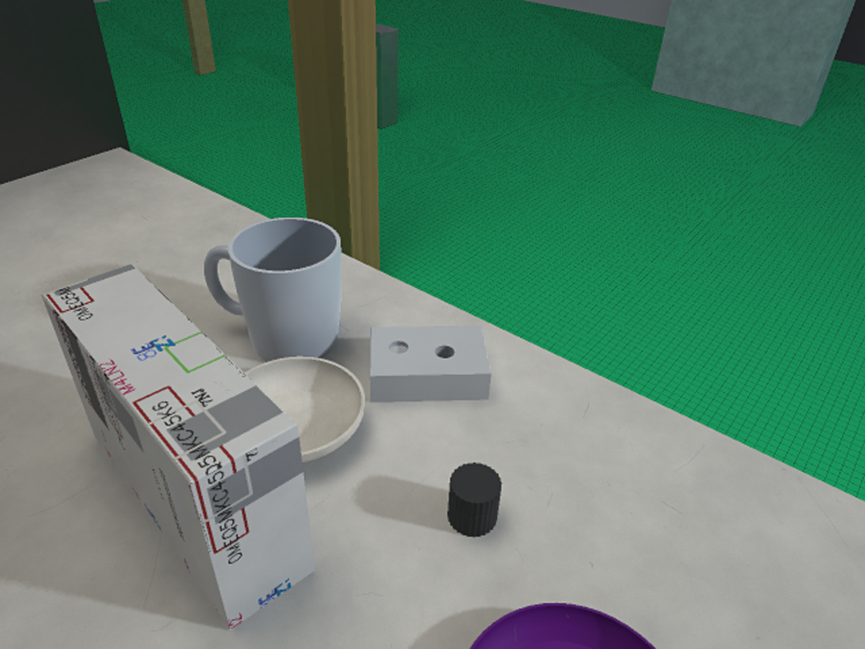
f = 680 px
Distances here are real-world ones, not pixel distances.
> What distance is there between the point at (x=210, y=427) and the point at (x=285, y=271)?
6.8 inches.
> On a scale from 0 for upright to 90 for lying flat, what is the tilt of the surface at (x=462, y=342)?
90°.
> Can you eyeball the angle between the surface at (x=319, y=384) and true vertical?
53°.
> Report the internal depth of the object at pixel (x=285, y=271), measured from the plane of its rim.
3.1 inches.
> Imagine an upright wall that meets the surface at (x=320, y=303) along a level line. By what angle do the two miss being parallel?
3°.
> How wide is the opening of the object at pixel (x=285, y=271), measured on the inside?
2.8 inches.
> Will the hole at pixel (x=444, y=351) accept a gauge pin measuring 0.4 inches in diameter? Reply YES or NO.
YES.
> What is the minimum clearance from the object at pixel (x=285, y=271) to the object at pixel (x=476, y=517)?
6.2 inches.
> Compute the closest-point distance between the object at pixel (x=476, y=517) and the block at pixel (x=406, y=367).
3.3 inches.
